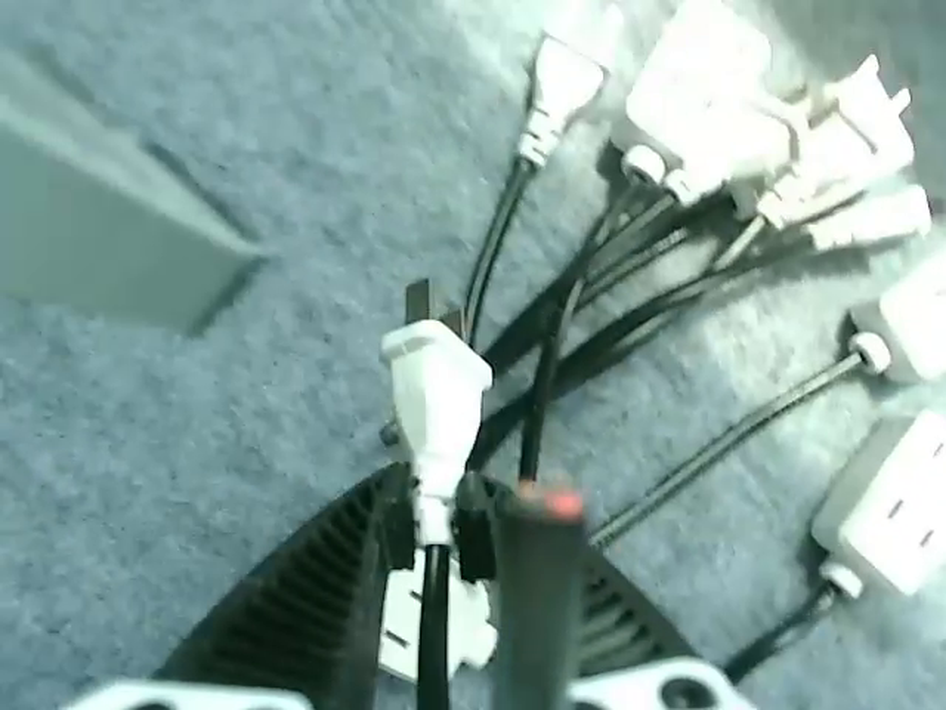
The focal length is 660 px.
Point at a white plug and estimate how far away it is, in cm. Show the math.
Pixel: (878, 525)
Opposite edges: (879, 425), (879, 583)
Size in pixels = 583 - 425 = 158 px
True size ≈ 4.9 cm
Distance from the camera = focal length × true size / size in pixels = 660 × 4.9 / 158 = 20.5 cm
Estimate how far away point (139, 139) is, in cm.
18.9
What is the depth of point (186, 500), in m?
0.180
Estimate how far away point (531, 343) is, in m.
0.186
